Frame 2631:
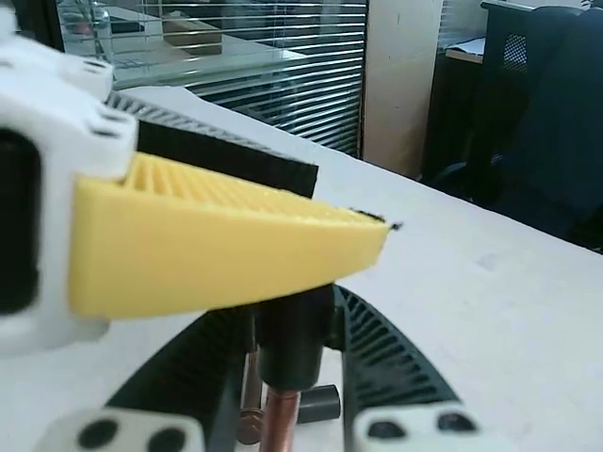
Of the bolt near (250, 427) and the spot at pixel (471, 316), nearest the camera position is the bolt near (250, 427).
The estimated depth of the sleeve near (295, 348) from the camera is 4.7 in.
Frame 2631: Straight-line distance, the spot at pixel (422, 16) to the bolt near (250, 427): 70.7 in.
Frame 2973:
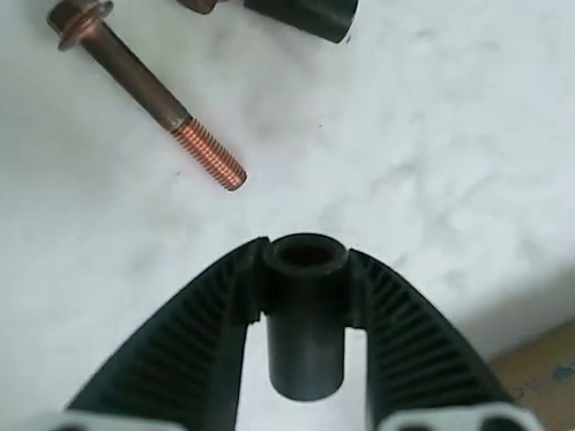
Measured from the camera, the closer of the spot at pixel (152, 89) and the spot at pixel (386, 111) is the spot at pixel (152, 89).
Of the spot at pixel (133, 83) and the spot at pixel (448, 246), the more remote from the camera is the spot at pixel (448, 246).
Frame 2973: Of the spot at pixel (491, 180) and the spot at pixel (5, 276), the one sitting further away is the spot at pixel (491, 180).
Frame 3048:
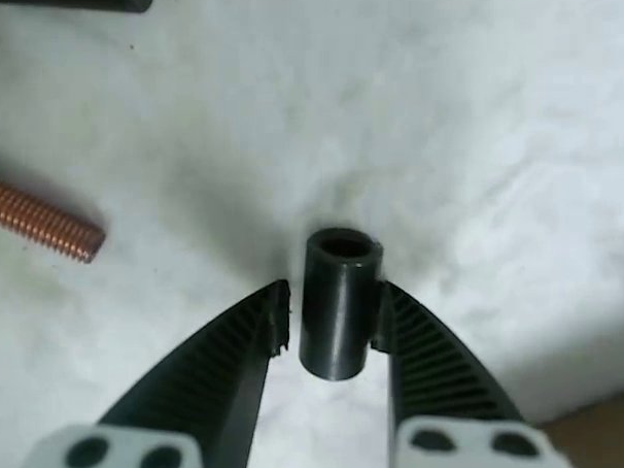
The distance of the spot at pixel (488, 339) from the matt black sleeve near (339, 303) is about 1.7 in.
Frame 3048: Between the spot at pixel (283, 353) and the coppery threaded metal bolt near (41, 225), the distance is 2.7 in.
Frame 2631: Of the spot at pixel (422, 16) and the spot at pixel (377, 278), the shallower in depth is the spot at pixel (377, 278).
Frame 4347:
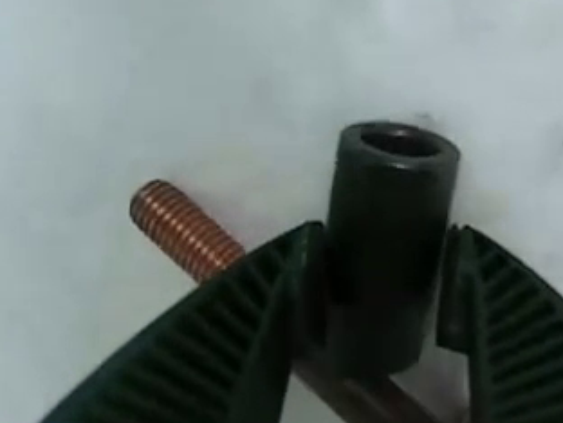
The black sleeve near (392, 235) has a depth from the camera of 4.6 in.
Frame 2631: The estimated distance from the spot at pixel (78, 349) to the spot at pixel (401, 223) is 12.7 in.
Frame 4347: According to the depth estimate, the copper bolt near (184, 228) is 5.8 in from the camera.
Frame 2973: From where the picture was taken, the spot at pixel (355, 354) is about 8.6 in away.
